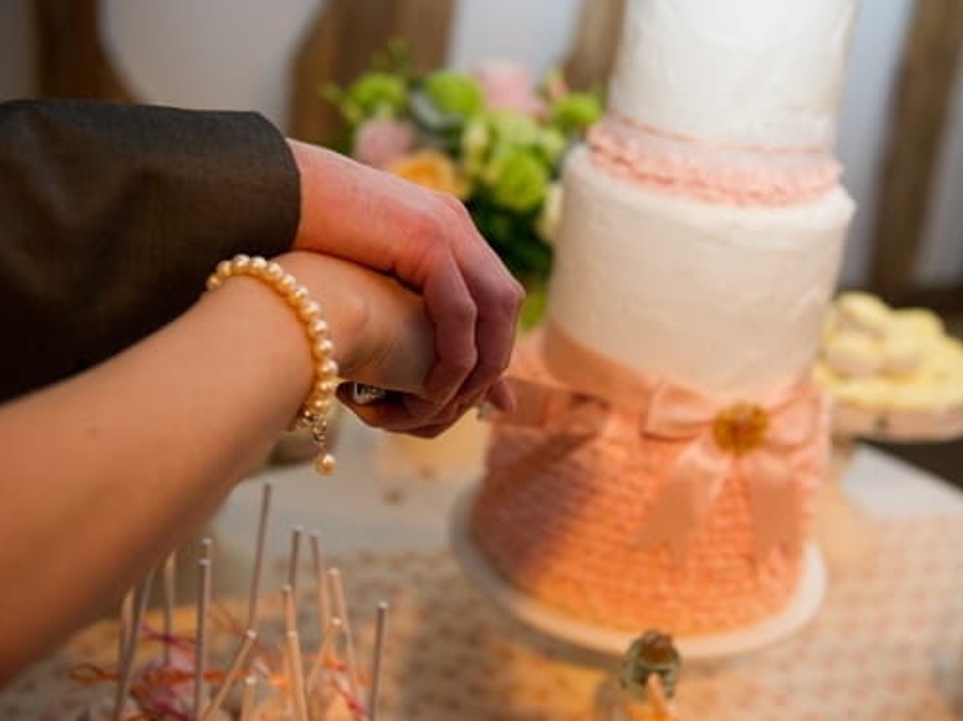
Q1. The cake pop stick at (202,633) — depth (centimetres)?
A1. About 108.2 cm

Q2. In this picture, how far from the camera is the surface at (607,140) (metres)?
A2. About 1.328 m

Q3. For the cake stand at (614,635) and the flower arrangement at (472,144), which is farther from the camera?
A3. The flower arrangement

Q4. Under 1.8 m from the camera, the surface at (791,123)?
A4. Yes

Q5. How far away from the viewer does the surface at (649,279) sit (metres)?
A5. About 1.299 m

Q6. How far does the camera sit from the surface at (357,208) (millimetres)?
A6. About 1043 mm

